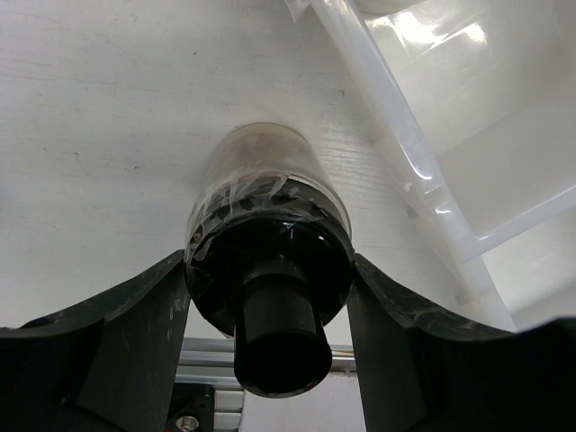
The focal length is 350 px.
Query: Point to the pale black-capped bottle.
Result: (x=262, y=171)
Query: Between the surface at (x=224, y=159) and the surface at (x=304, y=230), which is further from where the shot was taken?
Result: The surface at (x=224, y=159).
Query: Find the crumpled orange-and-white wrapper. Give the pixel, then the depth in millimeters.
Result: I don't see the crumpled orange-and-white wrapper anywhere in the frame.
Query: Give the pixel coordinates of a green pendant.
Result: I don't see a green pendant.
